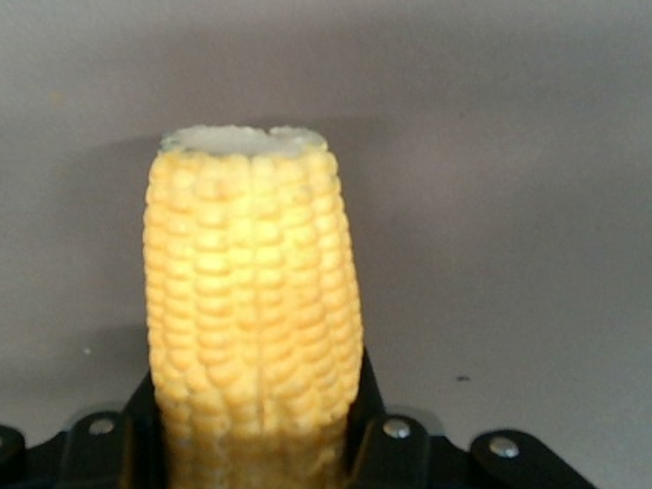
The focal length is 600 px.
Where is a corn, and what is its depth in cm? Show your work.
Location: (250, 273)
Edges: (150, 334), (360, 323)
Size in the image = √((360 − 150)² + (334 − 323)²) = 210 px
Real size ≈ 4.4 cm
Depth = focal length × real size ÷ size in the image = 600 × 4.4 ÷ 210 = 12.6 cm
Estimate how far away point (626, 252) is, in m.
0.170
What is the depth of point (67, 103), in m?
0.143
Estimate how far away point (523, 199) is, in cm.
16.2
